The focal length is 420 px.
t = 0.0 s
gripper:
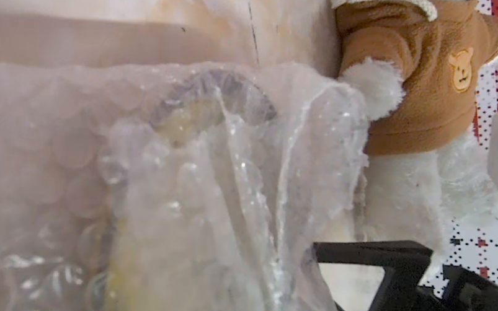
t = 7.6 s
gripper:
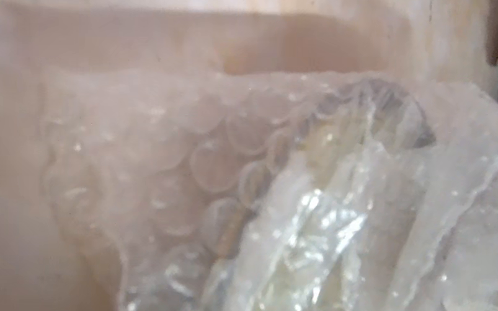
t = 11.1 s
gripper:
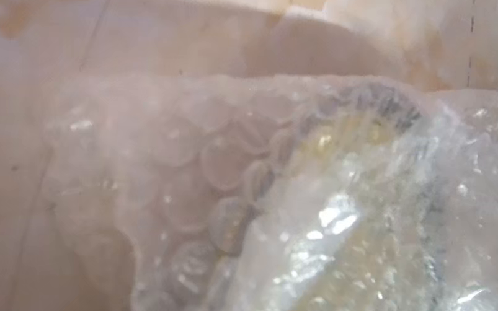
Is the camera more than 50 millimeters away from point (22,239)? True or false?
true

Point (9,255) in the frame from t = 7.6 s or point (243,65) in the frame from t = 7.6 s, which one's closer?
point (9,255) in the frame from t = 7.6 s

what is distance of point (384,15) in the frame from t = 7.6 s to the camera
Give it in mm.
172

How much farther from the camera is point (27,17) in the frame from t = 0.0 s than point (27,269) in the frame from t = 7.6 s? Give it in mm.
30

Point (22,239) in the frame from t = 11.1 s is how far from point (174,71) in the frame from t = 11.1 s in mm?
47

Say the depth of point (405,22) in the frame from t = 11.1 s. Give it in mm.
185

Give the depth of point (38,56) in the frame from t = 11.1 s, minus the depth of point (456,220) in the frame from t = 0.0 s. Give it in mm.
-360

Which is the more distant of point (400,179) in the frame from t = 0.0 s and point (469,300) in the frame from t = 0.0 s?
point (400,179) in the frame from t = 0.0 s

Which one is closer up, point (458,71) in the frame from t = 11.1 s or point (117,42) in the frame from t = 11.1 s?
point (117,42) in the frame from t = 11.1 s

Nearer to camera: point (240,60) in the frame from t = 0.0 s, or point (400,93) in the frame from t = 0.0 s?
point (240,60) in the frame from t = 0.0 s

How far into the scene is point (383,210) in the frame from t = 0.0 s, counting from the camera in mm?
360

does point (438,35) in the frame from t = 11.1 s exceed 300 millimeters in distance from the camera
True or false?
false

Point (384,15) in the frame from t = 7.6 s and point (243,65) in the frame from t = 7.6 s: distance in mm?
87

